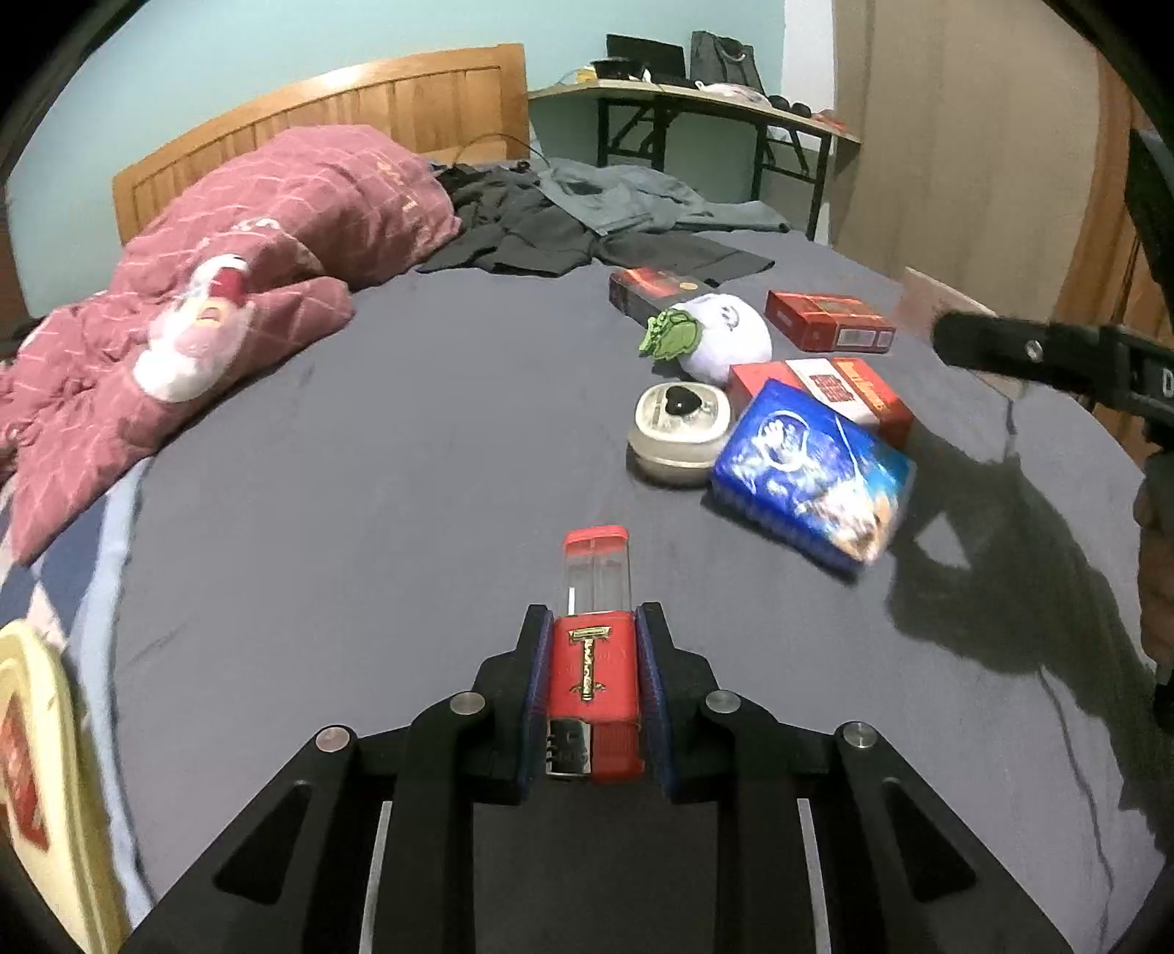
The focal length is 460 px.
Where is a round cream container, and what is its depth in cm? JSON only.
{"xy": [679, 434], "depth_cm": 18.2}
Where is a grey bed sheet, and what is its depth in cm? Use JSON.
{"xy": [367, 478], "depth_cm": 20.1}
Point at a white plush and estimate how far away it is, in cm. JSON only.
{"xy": [723, 338], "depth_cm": 22.8}
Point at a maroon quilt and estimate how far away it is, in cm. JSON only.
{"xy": [257, 257], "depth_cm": 23.3}
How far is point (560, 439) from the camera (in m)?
0.218
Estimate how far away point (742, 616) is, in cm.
15.5
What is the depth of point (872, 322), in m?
0.282
